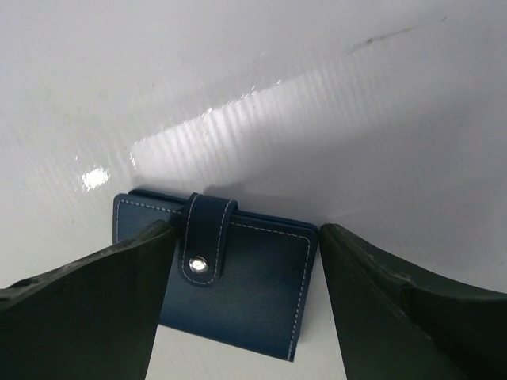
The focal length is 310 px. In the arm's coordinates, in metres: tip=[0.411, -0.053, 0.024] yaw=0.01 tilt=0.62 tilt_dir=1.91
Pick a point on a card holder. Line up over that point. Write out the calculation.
Card holder: at (236, 290)
Where the gripper would land: (249, 226)
Error right in the image ≈ -0.005 m
Error up in the image ≈ -0.031 m
Image right, in the arm's axes = (cos(yaw), sin(yaw)) = (cos(0.01), sin(0.01)) = (1.000, 0.010)
Image up, in the arm's axes = (-sin(yaw), cos(yaw)) = (-0.010, 1.000)
Move = error right × image right + error up × image up = -0.005 × (1.000, 0.010) + (-0.031) × (-0.010, 1.000) = (-0.005, -0.031) m
New position = tip + move = (0.411, -0.053) + (-0.005, -0.031) = (0.406, -0.084) m
Length of the move = √((-0.005)² + (-0.031)²) = 0.031 m
Lined up before the move (within 0.02 m)? 0.031 ≥ 0.02, so no
